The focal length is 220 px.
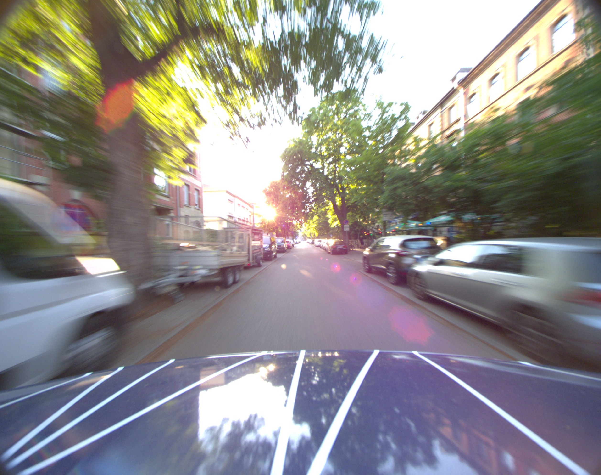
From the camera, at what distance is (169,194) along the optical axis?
1921cm

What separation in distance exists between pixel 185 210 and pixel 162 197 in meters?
18.5

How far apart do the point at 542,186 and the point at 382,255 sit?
470 cm

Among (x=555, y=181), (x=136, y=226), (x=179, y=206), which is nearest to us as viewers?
(x=136, y=226)

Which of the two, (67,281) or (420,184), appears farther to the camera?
(420,184)

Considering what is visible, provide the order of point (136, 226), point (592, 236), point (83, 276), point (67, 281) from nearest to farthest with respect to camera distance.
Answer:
1. point (67, 281)
2. point (83, 276)
3. point (136, 226)
4. point (592, 236)

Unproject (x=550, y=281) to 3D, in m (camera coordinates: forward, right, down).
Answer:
(2.44, 2.86, 0.51)

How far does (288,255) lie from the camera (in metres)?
24.5

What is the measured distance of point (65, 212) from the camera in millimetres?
3726

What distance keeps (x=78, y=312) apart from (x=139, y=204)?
312 centimetres

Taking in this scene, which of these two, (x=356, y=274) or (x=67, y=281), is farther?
(x=356, y=274)

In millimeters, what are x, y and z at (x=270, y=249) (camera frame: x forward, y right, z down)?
(16569, -2263, 953)

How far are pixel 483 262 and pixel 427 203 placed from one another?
8299 millimetres

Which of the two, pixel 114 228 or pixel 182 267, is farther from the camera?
pixel 182 267

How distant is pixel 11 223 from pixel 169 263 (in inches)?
169

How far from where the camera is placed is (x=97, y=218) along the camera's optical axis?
14.4 feet

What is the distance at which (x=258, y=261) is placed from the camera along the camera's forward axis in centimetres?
1260

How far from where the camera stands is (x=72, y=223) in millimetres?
3505

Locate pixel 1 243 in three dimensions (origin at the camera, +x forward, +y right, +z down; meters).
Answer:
(1.77, -2.39, 0.05)

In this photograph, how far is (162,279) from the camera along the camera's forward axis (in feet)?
19.3

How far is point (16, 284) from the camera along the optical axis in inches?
77.2

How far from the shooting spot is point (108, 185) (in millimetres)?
4453

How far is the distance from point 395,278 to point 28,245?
7.10m
